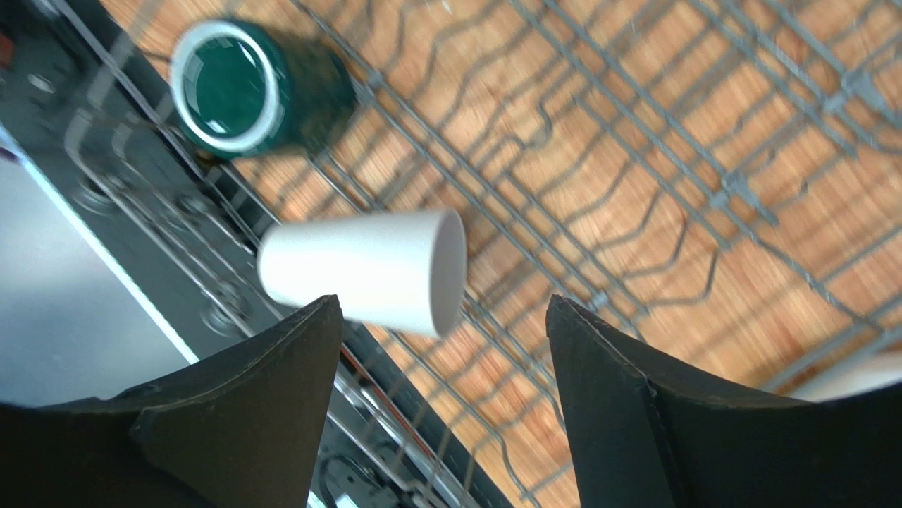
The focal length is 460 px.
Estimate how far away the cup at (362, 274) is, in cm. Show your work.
Real size ≈ 6.6 cm
Edges: (359, 217), (366, 322)
Apparent size = √((366 - 359)² + (322 - 217)²) = 105 px
Depth = focal length · real size / apparent size = 460 · 6.6 / 105 = 28.9 cm
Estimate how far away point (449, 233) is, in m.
0.288
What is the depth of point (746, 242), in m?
0.313
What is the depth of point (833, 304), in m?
0.311
